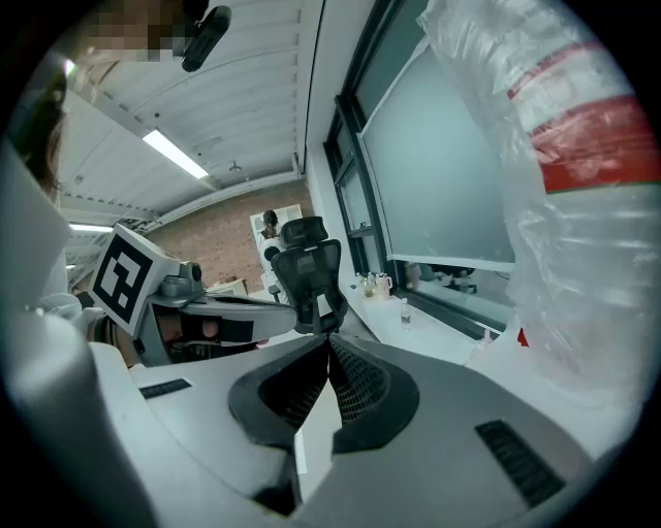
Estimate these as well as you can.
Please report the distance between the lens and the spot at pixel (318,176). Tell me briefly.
I'd estimate 2.159 meters.
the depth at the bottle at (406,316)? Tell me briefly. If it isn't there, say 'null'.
About 0.888 meters.
